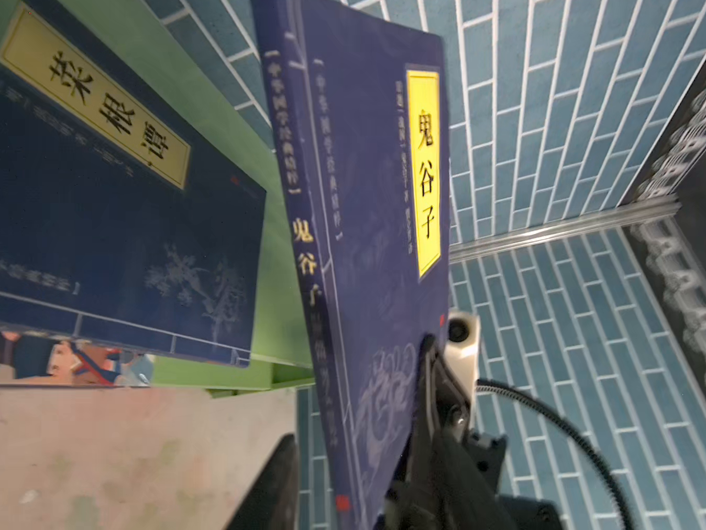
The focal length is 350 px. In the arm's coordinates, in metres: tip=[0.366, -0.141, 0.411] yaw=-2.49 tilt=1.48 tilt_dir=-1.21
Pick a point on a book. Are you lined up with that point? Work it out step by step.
Book: pixel (68, 218)
Spot straight below the gripper: (37, 492)
Gap right in the picture ≈ -0.044 m (measured parallel to the ground, though from here the point appears right of the landing spot)
Gap up in the picture ≈ 0.080 m
Picture right, in the arm's axes = (cos(yaw), sin(yaw)) = (cos(-2.49), sin(-2.49)) = (-0.795, -0.606)
Picture up, in the arm's axes = (-sin(yaw), cos(yaw)) = (0.606, -0.795)
Move = gap right × picture right + gap up × picture up = -0.044 × (-0.795, -0.606) + 0.080 × (0.606, -0.795) = (0.083, -0.037) m
Target = tip + move = (0.366, -0.141) + (0.083, -0.037) = (0.449, -0.178) m
Length of the move = √(0.083² + (-0.037)²) = 0.091 m
Lined up (within 0.02 m)? 0.091 ≥ 0.02, so no
